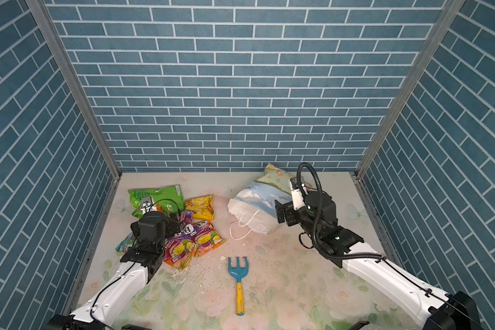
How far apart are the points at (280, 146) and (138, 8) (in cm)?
72.4
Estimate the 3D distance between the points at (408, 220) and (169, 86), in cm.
102.1
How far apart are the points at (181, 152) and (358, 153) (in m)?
0.833
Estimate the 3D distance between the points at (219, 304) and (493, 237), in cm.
77.2
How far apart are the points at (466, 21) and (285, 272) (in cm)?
92.6
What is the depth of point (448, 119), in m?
0.776
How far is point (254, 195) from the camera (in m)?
0.998
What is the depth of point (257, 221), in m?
1.061
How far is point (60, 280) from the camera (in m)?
0.863
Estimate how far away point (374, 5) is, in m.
0.762
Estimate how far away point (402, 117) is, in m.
0.993
